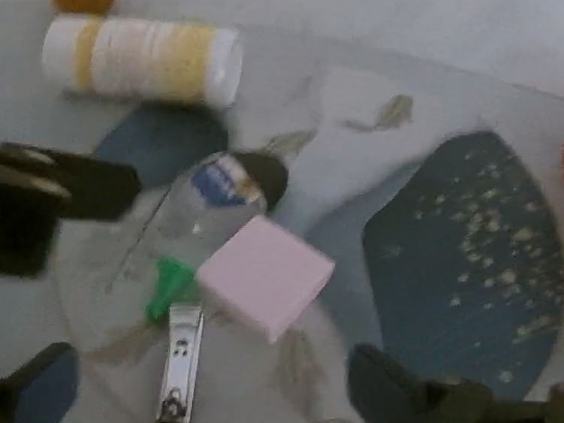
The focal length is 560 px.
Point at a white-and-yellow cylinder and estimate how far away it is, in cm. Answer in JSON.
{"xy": [143, 60], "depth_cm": 27.9}
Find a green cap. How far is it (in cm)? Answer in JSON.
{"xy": [173, 285], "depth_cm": 22.4}
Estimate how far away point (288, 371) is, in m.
0.21
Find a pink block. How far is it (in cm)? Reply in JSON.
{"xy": [266, 278], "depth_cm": 22.2}
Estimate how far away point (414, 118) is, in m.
0.29
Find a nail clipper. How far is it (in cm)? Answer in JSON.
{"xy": [180, 364], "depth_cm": 20.8}
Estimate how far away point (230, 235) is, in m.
0.25
